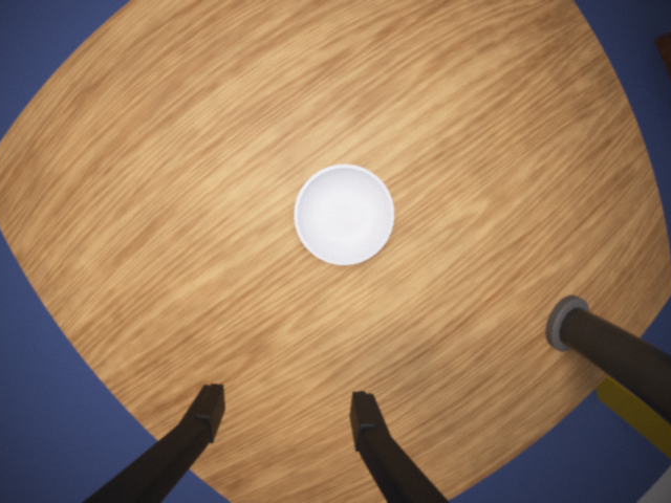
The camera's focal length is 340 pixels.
Q1. Give me the direct distance from the bowl seen at x=344, y=214 to the surface at x=297, y=53. Answer in cm. Tell me briefly.
A1. I get 20.0 cm.

Q2. Which is closer to the camera if you compare the surface at x=280, y=332 and the surface at x=43, y=478? Tell me briefly.
A2. The surface at x=280, y=332 is closer.

Q3. Quick one: depth of the bowl seen at x=344, y=214 (cm)? Tell me briefly.
A3. Roughly 38.2 cm from the viewpoint.

Q4. how far is the surface at x=380, y=293 from the surface at x=501, y=496 in real life
Answer in cm. Tell me briefly.
A4. It's about 186.1 cm.

Q5. Depth estimate for the surface at x=297, y=53, please. Answer in cm. Tell me briefly.
A5. About 34.6 cm.

Q6. Camera-to-surface at x=501, y=496 range (cm)? Tell me briefly.
A6. Maybe 137.7 cm.

Q7. What's the camera's distance to the surface at x=494, y=122 (cm)? Tell me briefly.
A7. Around 38.5 cm.

